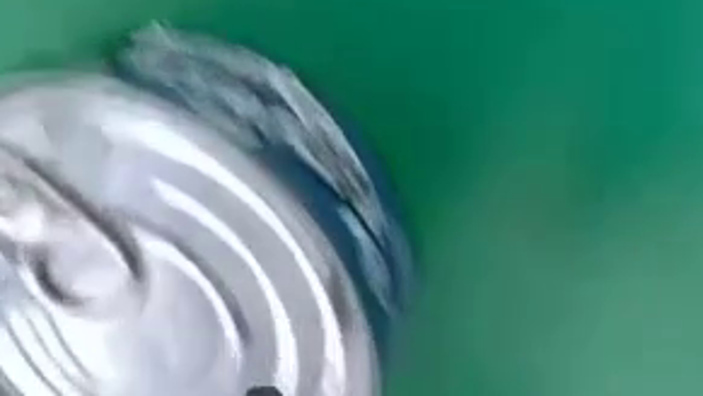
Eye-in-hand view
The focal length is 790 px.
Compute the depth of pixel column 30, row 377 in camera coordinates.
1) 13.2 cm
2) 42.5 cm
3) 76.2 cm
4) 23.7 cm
1
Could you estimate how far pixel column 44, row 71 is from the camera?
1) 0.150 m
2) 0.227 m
1
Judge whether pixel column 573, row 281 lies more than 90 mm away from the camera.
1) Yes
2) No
1
